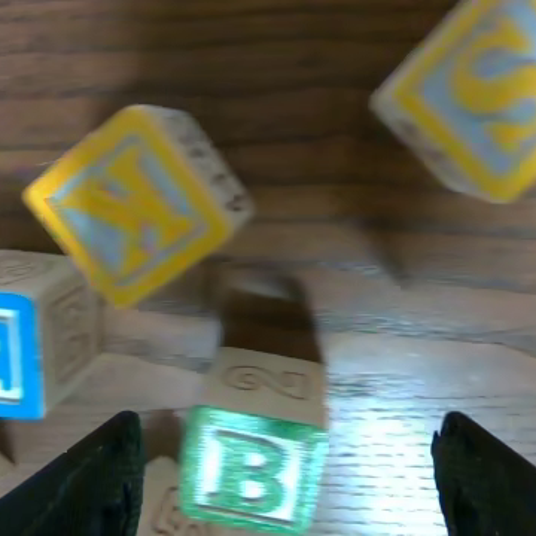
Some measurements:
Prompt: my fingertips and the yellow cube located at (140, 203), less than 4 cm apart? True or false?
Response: False.

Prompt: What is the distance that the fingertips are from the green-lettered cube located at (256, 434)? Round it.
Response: ~1 cm.

